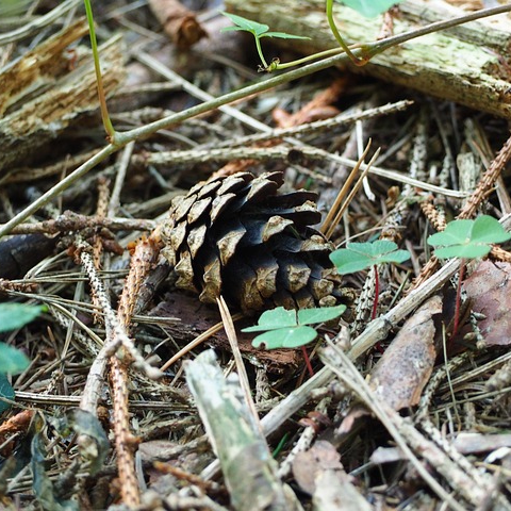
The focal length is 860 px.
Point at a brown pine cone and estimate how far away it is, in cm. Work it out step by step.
Location: (251, 245)
Opposite edges: (170, 215), (339, 277)
Span in the image = √((339 − 170)² + (277 − 215)²) = 180 px
Physical span ≈ 5.3 cm
Distance from the camera = focal length × physical span ÷ span in the image = 860 × 5.3 ÷ 180 = 25.3 cm
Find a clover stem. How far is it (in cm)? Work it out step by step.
Location: (458, 300)
Opposite edges: (452, 338), (462, 259)
Span in the image = √((462 − 452)² + (338 − 259)²) = 80 px
Physical span ≈ 2.2 cm
Distance from the camera = focal length × physical span ÷ span in the image = 860 × 2.2 ÷ 80 = 23.7 cm
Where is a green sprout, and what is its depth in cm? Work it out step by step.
Location: (467, 246)
Opposite edges: (451, 336), (480, 215)
Span in the image = √((480 − 451)² + (336 − 215)²) = 124 px
Physical span ≈ 3.3 cm
Distance from the camera = focal length × physical span ÷ span in the image = 860 × 3.3 ÷ 124 = 22.9 cm
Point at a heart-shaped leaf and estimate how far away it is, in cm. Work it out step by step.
Location: (291, 326)
Opposite edges: (244, 331), (346, 308)
Span in the image = √((346 − 244)² + (331 − 308)²) = 105 px
Physical span ≈ 2.8 cm
Distance from the camera = focal length × physical span ÷ span in the image = 860 × 2.8 ÷ 105 = 22.9 cm
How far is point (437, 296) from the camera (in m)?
0.24
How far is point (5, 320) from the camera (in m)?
0.20
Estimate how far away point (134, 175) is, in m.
0.33
